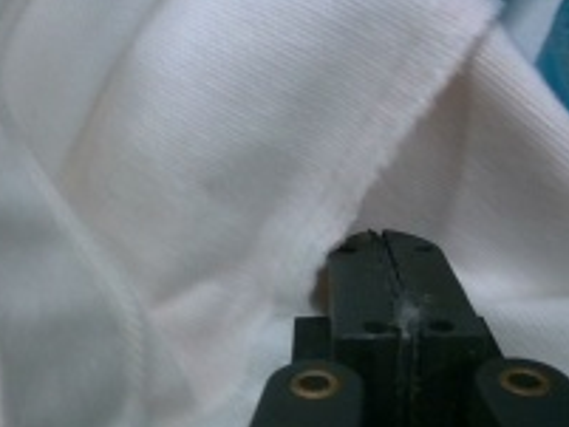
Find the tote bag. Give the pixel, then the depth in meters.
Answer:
(199, 156), 0.110 meters

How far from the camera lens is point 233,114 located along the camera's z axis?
0.113 meters

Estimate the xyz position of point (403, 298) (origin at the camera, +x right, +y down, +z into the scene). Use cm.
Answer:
(1.7, 1.2, 8.8)

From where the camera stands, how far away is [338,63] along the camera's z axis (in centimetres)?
11.9

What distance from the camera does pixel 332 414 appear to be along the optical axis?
0.217ft

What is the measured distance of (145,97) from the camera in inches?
4.96

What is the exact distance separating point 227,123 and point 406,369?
55 millimetres

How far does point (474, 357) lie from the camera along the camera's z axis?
0.077 m

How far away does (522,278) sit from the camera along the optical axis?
111 mm

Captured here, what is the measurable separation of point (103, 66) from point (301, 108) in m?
0.045

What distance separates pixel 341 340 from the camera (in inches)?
3.11

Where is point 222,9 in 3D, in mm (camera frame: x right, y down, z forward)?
(-13, -43, 133)

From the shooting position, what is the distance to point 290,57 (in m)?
0.127
